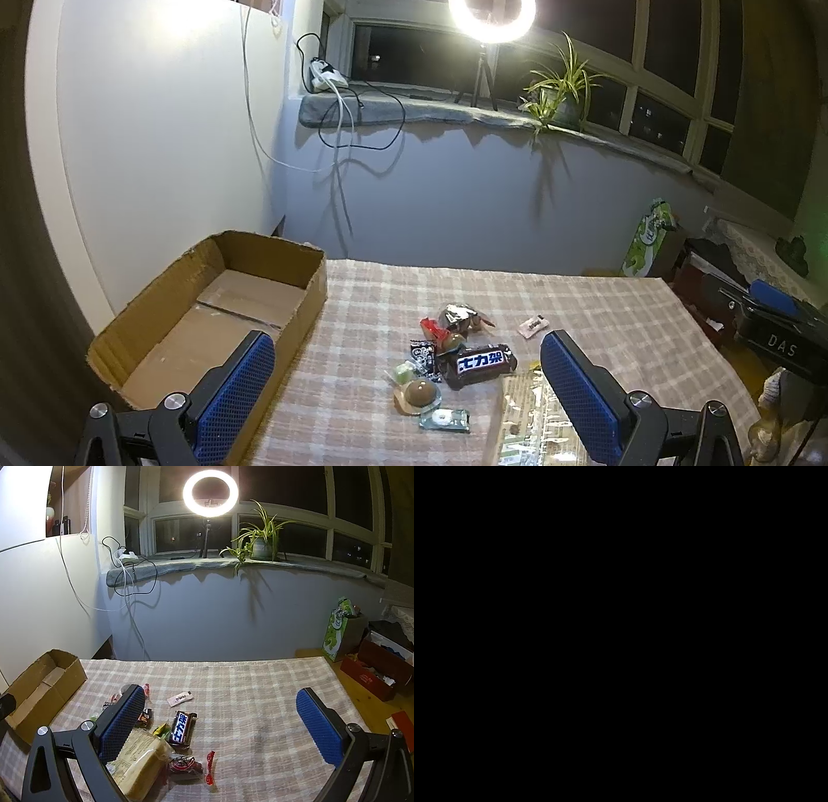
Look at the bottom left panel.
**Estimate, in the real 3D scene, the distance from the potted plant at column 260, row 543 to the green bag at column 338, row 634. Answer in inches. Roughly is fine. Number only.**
22

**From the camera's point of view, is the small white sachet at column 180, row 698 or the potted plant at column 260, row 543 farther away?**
potted plant

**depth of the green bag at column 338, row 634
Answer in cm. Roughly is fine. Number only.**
72

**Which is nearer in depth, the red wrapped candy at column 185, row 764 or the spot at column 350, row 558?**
red wrapped candy at column 185, row 764

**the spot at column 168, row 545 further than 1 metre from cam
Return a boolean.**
true

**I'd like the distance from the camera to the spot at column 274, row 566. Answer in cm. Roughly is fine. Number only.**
70

